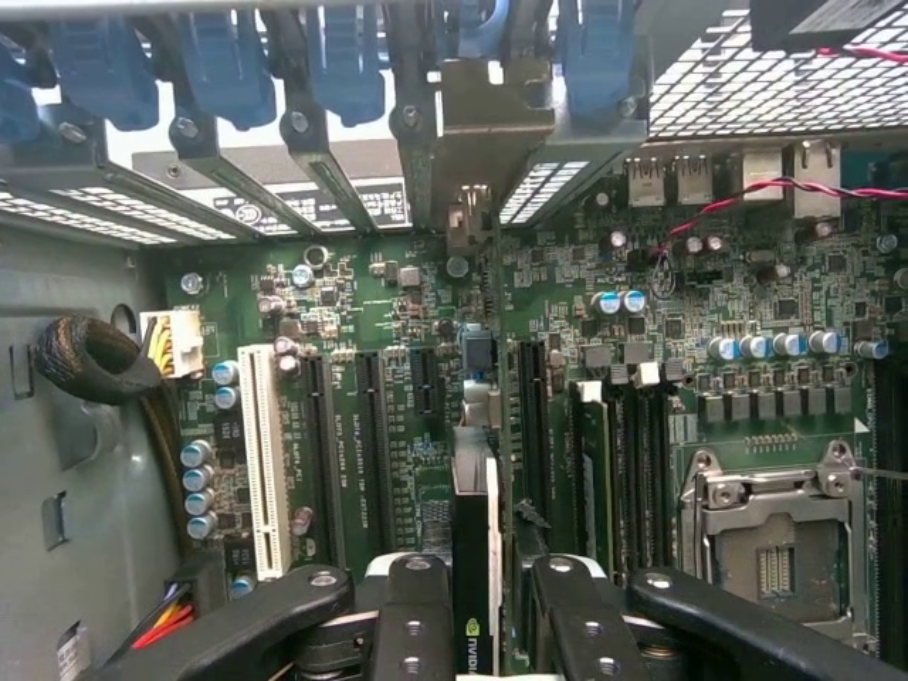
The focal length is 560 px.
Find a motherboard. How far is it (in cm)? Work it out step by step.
Position in the image: (663, 396)
Edges: (185, 441), (873, 403)
Size in the image = sqrt((873 - 185)**2 + (441 - 403)**2) = 689 px
Real size ~ 27.2 cm
Depth = focal length * real size / size in the image = 560 * 27.2 / 689 = 22.1 cm
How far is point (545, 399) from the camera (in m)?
0.211
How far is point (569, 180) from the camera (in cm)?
13.8
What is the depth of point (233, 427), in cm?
21.2
